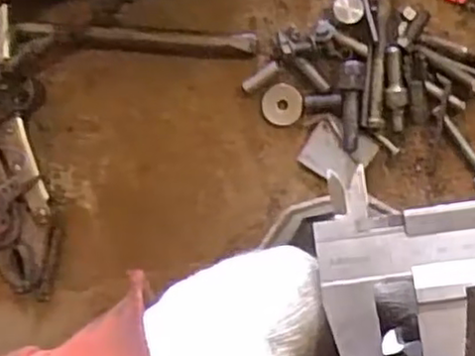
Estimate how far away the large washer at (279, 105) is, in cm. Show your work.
Opposite edges: (282, 82), (282, 127)
True span ≈ 3.4 cm
Apparent span = 127 - 82 = 45 px
Focal length ≈ 680 px
Distance = focal length × true span / apparent span = 680 × 3.4 / 45 = 51.4 cm
